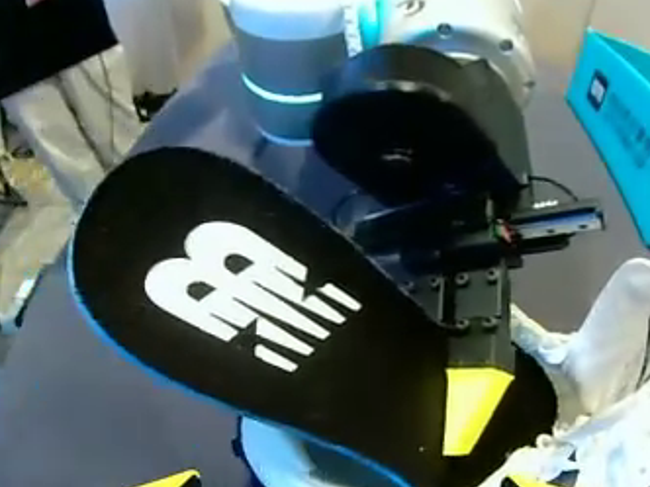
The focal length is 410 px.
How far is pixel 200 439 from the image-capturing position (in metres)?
0.249

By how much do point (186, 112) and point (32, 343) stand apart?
1.272 feet

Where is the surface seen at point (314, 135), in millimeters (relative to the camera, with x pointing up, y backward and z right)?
(44, -163, -5)

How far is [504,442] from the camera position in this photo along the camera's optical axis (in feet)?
0.513

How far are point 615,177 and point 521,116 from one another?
0.354 m

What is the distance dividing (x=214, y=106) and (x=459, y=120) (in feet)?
1.664

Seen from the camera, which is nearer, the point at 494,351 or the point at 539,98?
the point at 494,351

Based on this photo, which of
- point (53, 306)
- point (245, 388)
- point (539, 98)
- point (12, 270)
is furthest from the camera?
point (12, 270)

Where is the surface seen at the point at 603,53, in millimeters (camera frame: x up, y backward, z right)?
(302, -453, 386)

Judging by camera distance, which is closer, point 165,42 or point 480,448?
point 480,448

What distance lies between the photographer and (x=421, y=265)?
18.7 cm

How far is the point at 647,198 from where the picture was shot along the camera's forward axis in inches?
14.34

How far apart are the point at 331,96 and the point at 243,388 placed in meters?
0.108

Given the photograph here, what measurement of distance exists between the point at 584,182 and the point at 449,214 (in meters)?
0.370

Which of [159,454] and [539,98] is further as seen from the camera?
[539,98]

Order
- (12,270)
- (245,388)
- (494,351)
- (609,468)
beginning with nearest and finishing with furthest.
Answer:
(245,388)
(494,351)
(609,468)
(12,270)

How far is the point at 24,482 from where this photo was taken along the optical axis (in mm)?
221

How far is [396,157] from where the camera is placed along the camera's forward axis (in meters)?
0.161

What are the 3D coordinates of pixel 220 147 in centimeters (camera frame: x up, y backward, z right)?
(12.1, -49.0, -12.8)

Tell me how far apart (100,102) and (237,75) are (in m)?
0.649

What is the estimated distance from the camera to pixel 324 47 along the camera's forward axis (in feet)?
0.797

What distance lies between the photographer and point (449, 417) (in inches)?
5.67

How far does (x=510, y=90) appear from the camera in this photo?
19.8 centimetres
